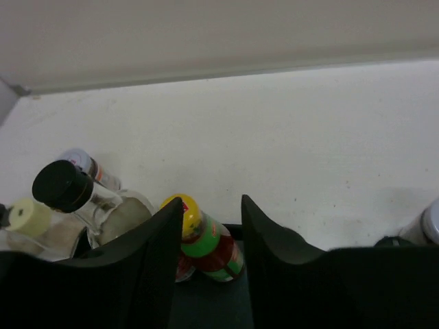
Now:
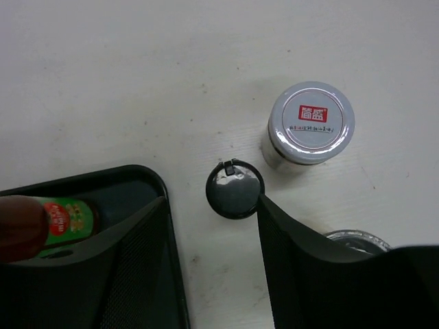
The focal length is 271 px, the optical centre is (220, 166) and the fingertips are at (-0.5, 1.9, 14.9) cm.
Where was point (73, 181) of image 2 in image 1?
[236, 228]
